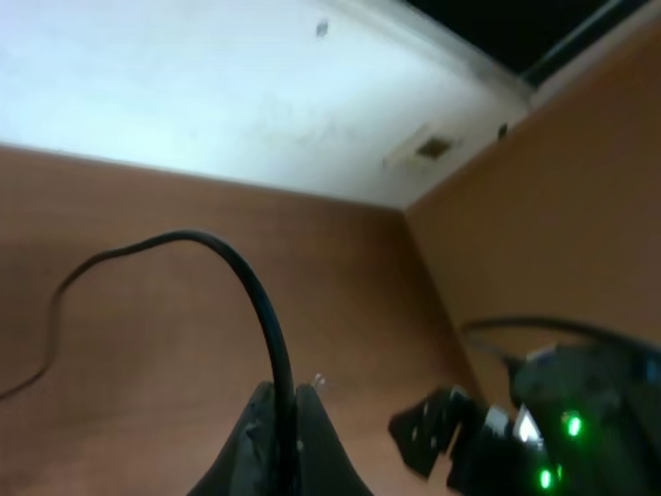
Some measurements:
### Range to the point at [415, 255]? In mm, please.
The distance between the lens and the point at [415, 255] is 1114 millimeters.

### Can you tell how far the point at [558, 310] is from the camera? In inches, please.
The distance from the camera to the point at [558, 310] is 35.9 inches.

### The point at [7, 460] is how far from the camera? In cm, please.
The point at [7, 460] lies at roughly 41.6 centimeters from the camera.

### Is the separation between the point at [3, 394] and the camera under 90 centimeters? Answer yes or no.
yes

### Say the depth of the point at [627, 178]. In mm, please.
In this image, the depth of the point at [627, 178] is roughly 841 millimeters.

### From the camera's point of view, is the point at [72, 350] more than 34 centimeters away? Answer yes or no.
yes

